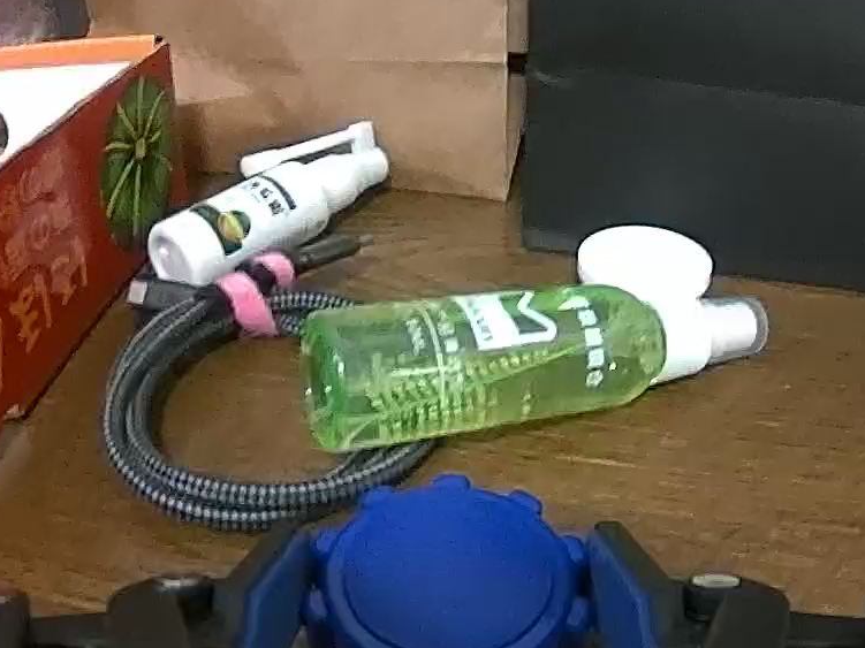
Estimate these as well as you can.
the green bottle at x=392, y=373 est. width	3 cm
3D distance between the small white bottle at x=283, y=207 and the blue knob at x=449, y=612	19 cm
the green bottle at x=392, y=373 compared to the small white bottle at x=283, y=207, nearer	the green bottle
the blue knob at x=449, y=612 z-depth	12 cm
